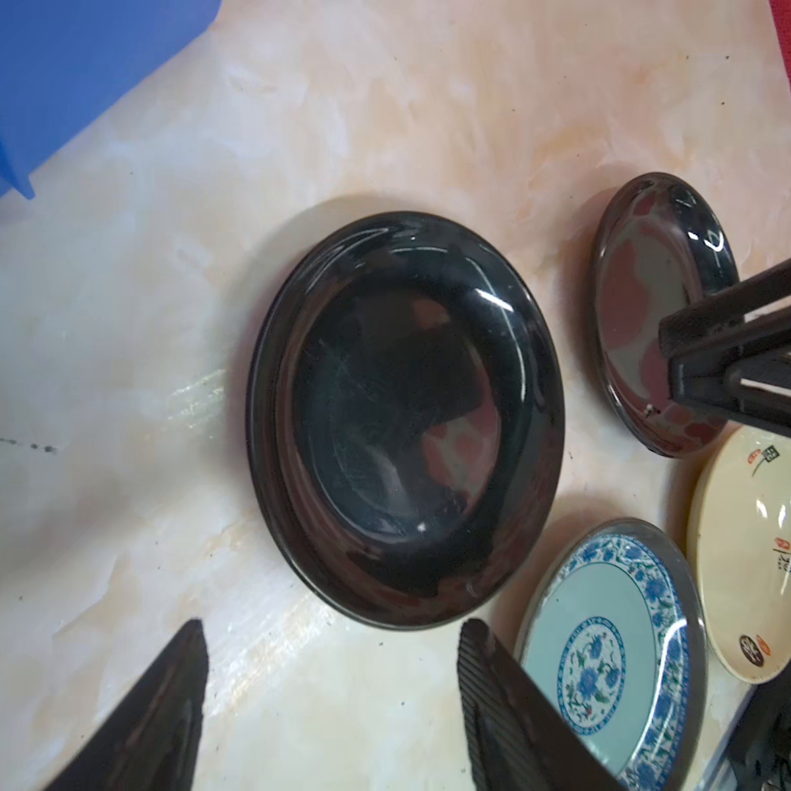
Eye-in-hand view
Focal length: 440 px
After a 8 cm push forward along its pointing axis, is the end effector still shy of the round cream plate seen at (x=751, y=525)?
Yes
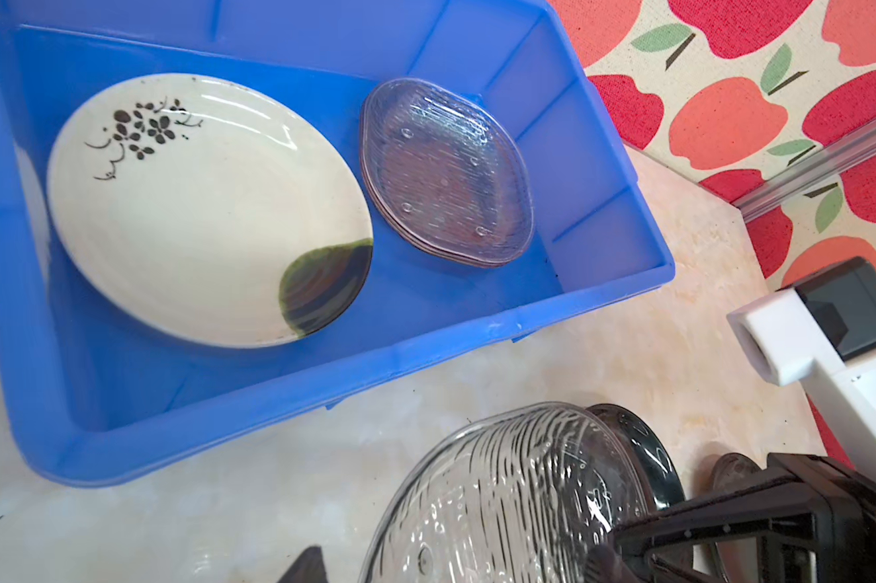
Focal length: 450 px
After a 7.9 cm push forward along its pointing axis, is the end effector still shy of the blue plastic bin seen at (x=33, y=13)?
Yes
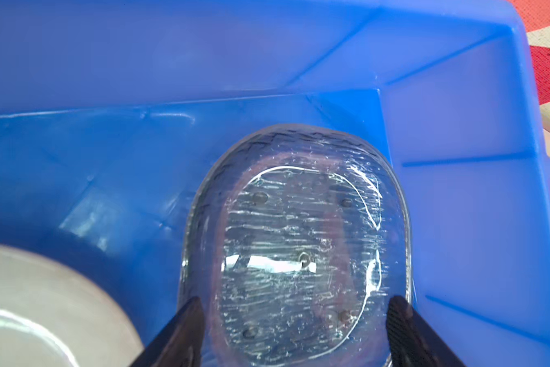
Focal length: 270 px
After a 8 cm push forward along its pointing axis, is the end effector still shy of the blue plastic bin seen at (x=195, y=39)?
No
